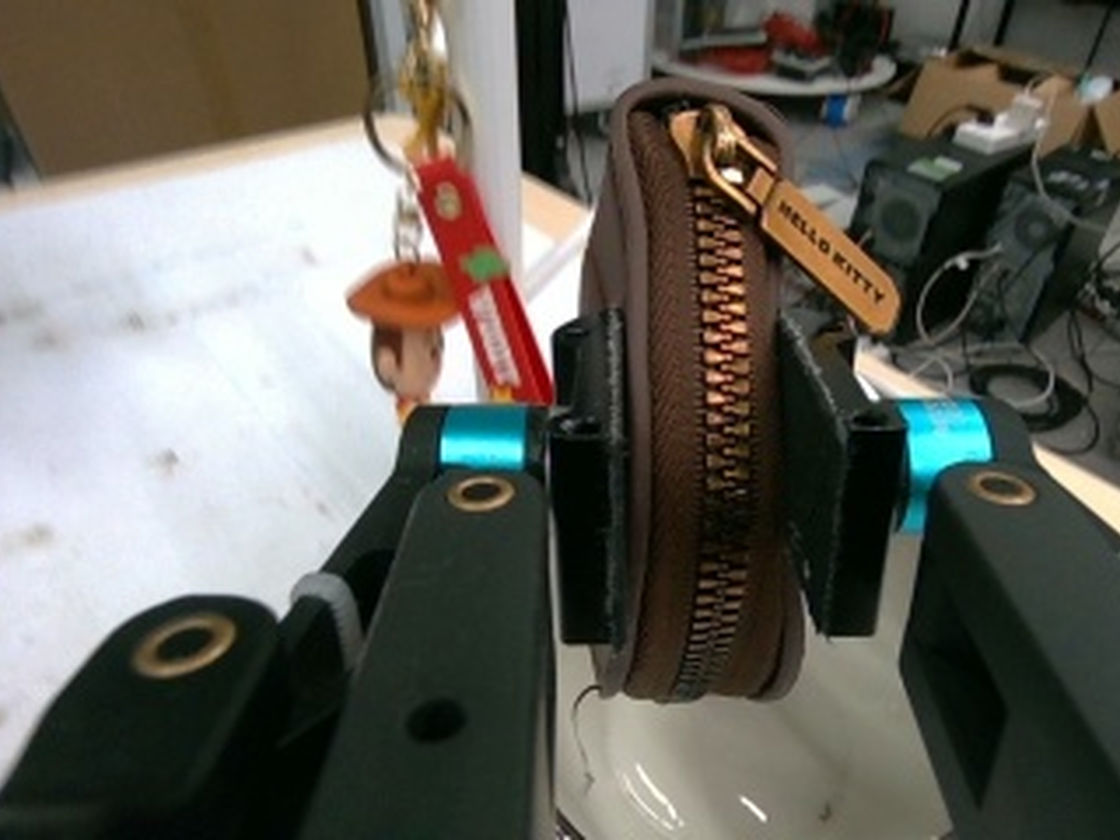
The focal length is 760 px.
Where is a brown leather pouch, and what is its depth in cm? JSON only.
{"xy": [680, 260], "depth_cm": 10.8}
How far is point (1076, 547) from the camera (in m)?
0.067
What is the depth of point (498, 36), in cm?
21.8
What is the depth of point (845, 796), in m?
0.211
